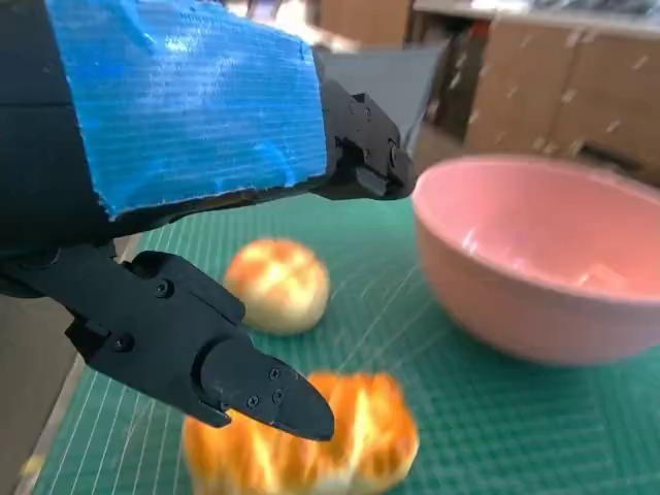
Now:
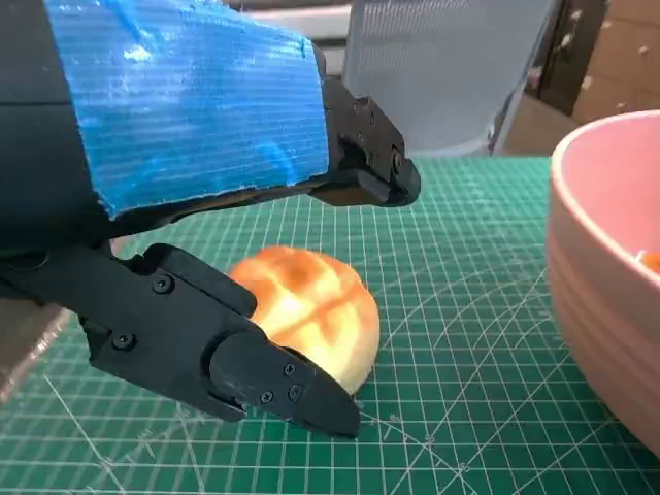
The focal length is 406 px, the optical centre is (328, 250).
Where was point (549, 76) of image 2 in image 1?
[444, 109]
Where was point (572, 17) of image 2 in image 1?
[460, 60]
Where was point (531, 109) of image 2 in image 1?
[431, 136]
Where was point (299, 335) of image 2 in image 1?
[284, 287]
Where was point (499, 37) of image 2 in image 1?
[399, 83]
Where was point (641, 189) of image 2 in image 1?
[471, 204]
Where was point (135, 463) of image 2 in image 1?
hidden
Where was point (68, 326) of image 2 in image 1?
hidden
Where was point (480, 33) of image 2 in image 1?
[383, 79]
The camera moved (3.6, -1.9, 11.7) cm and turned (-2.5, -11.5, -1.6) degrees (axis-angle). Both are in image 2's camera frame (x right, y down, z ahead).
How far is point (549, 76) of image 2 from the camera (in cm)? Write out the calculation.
Match in image 1: (444, 109)
Lens distortion: small
Corrected for the turn = (444, 109) rotated by (2.5, 11.5, 1.6) degrees = (547, 81)
Parallax in y = 81 - 76 = 5 px, too small to triangulate
Depth by eye ≈ 246.1 cm
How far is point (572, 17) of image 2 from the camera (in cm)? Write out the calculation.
Match in image 1: (460, 60)
Lens distortion: small
Corrected for the turn = (460, 60) rotated by (2.5, 11.5, 1.6) degrees = (569, 24)
Parallax in y = 24 - 17 = 7 px, too small to triangulate
Depth by eye ≈ 224.9 cm
